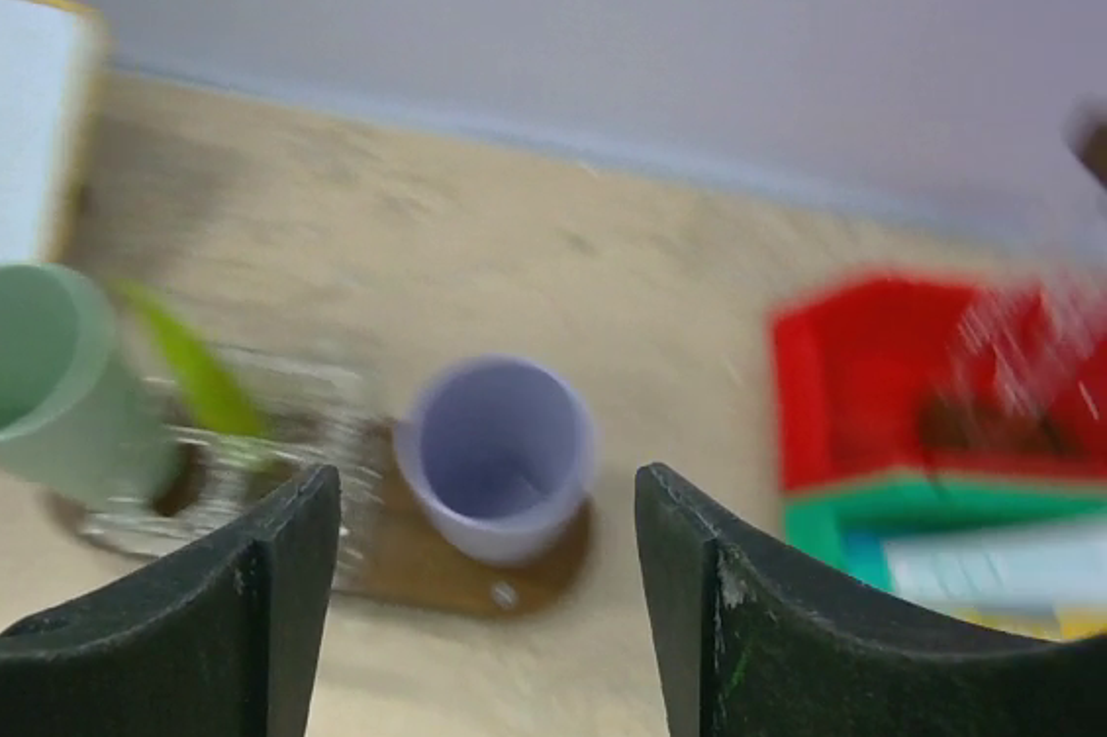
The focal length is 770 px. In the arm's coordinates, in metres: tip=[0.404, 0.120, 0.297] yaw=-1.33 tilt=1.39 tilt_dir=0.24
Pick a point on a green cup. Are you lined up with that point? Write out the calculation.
Green cup: pixel (12, 377)
Where the gripper would land if lowered vertically: (502, 689)
Offset right in the picture ~ -0.236 m
Offset up in the picture ~ 0.129 m
Picture right, in the arm's axes = (cos(yaw), sin(yaw)) = (cos(-1.33), sin(-1.33)) = (0.238, -0.971)
Picture up, in the arm's axes = (-sin(yaw), cos(yaw)) = (0.971, 0.238)
Move = offset right * picture right + offset up * picture up = -0.236 * (0.238, -0.971) + 0.129 * (0.971, 0.238) = (0.069, 0.260) m
Target = tip + move = (0.404, 0.120) + (0.069, 0.260) = (0.473, 0.380) m
Distance to move = sqrt(0.069**2 + 0.260**2) = 0.269 m
Lined up (within 0.02 m)? 0.269 >= 0.02, so no
